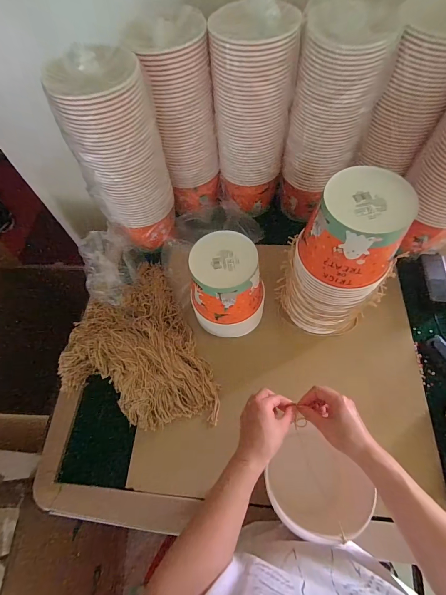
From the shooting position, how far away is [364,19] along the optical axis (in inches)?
19.60

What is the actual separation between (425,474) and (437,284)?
0.40 meters

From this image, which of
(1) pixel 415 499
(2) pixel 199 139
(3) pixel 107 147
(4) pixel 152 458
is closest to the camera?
(1) pixel 415 499

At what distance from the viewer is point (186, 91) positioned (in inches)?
22.44

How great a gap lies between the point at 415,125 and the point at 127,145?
56.7 centimetres

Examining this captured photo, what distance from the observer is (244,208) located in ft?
2.75

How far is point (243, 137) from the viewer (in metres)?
0.64

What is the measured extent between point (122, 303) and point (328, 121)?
0.59 metres

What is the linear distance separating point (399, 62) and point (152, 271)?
2.176ft

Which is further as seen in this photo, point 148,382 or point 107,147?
point 148,382

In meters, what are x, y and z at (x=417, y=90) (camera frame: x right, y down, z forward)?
(0.360, -0.383, 0.546)

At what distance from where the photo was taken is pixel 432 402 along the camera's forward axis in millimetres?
604

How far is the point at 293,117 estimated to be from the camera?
633 mm

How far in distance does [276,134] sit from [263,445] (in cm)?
62.0

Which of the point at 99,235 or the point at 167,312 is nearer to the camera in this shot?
the point at 167,312

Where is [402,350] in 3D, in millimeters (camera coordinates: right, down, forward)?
(401, 120, 662)

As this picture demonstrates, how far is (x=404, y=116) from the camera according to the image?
0.59 metres

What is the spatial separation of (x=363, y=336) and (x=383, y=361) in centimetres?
6.6

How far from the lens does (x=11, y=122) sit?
0.98 m

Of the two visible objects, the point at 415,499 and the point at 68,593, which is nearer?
the point at 415,499

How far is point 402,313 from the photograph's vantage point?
690 millimetres

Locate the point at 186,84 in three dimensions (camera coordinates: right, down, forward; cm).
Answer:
(-7.0, -40.4, 56.0)

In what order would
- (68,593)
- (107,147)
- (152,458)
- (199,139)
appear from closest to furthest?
(107,147) → (152,458) → (199,139) → (68,593)
